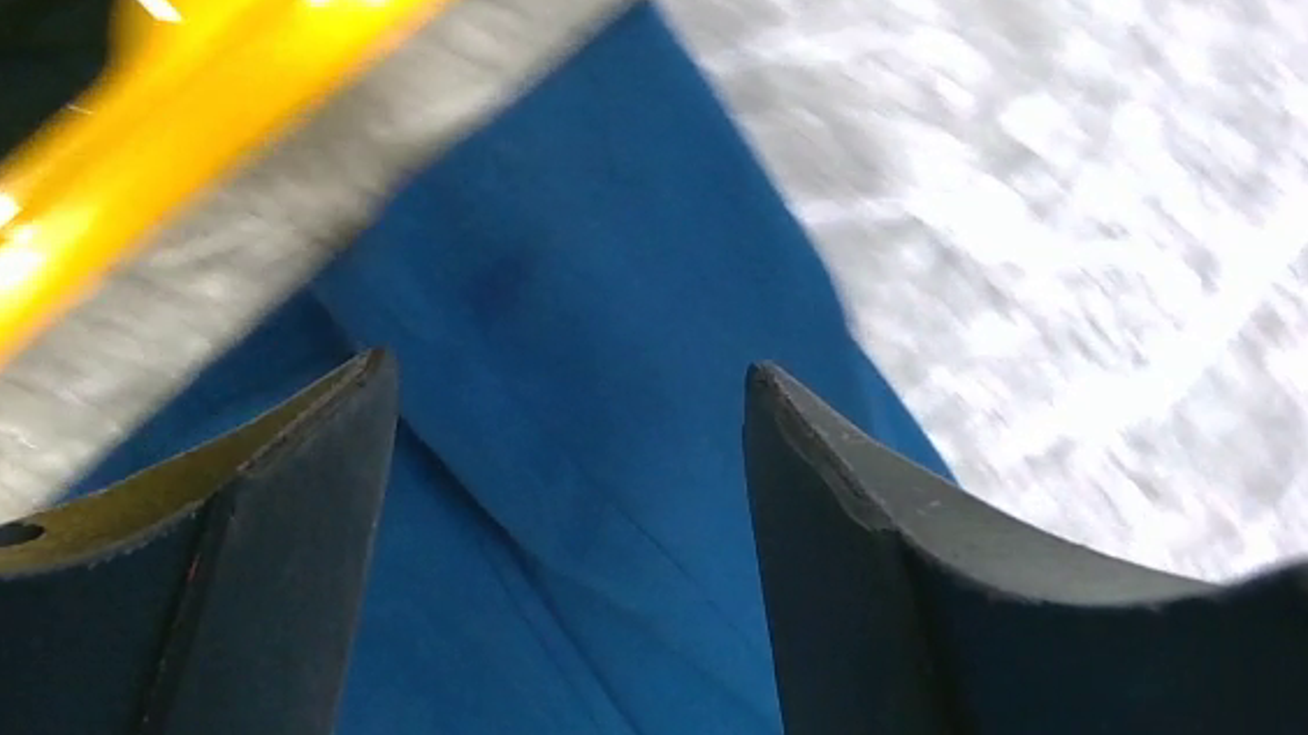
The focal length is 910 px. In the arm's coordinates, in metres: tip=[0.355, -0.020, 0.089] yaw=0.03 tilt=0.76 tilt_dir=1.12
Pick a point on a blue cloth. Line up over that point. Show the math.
Blue cloth: pixel (573, 288)
Where the gripper would land: (457, 282)
Error right in the image ≈ 0.028 m
Error up in the image ≈ -0.003 m
Image right, in the arm's axes = (cos(yaw), sin(yaw)) = (cos(0.03), sin(0.03)) = (1.000, 0.030)
Image up, in the arm's axes = (-sin(yaw), cos(yaw)) = (-0.030, 1.000)
Move = error right × image right + error up × image up = 0.028 × (1.000, 0.030) + (-0.003) × (-0.030, 1.000) = (0.028, -0.002) m
Target = tip + move = (0.355, -0.020) + (0.028, -0.002) = (0.383, -0.022) m
Distance to move = √(0.028² + (-0.002)²) = 0.028 m
Lined up already (within 0.02 m)? 0.028 ≥ 0.02, so no
